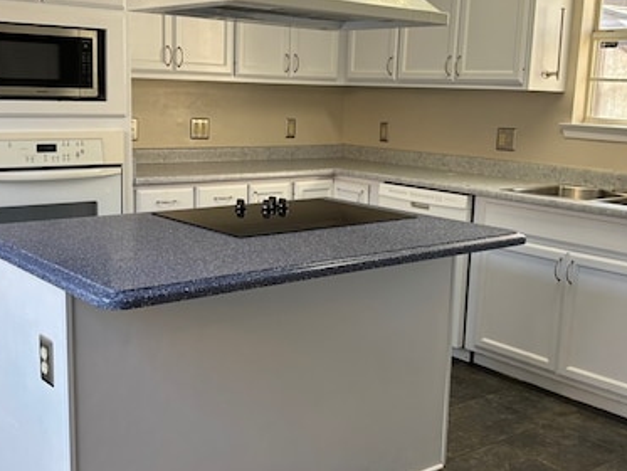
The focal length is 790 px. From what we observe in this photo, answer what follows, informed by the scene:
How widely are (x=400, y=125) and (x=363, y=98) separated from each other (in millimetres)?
408

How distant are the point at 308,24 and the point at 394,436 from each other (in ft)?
4.90

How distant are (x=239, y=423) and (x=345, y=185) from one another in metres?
2.43

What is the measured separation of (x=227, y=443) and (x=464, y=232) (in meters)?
1.02

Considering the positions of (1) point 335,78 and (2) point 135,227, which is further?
(1) point 335,78

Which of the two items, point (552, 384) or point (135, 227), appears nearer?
point (135, 227)

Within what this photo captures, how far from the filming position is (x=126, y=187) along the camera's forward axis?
375 cm

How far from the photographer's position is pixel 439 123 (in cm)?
478

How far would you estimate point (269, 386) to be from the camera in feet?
7.67

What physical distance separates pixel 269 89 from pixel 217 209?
2.29 m

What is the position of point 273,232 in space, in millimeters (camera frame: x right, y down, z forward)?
(-123, -8, 2393)

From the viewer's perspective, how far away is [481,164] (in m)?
4.52

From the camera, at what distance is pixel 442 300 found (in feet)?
9.08

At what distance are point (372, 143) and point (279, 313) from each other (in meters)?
3.08

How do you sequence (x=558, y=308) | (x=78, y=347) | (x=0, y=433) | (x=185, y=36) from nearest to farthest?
(x=78, y=347) < (x=0, y=433) < (x=558, y=308) < (x=185, y=36)

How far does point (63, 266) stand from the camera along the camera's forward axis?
188cm

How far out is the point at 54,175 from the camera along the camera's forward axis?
346 centimetres

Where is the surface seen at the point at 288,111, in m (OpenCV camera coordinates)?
(-0.17, -0.81, 5.14)

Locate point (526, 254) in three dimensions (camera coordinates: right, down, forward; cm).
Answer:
(97, 9, 361)

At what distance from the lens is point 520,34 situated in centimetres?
393

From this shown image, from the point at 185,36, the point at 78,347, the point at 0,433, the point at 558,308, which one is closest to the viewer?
the point at 78,347

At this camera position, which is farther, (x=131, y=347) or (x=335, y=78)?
(x=335, y=78)

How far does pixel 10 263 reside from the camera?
206 centimetres
